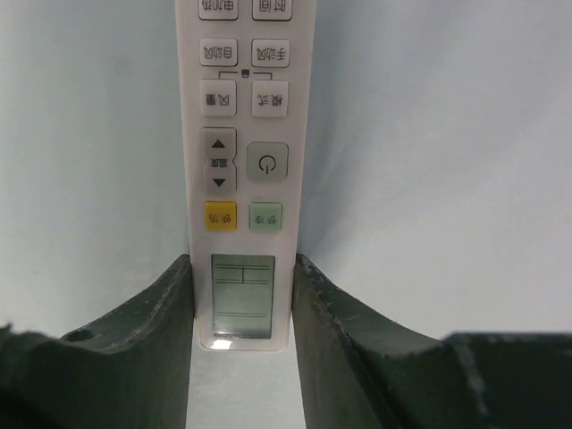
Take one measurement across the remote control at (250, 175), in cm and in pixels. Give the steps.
True size ≈ 3.4 cm
Edge pixels: (186, 175), (302, 175)
Apparent size = 302 − 186 = 116 px
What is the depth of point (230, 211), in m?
0.118
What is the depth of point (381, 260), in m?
0.151
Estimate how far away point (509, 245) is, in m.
0.145
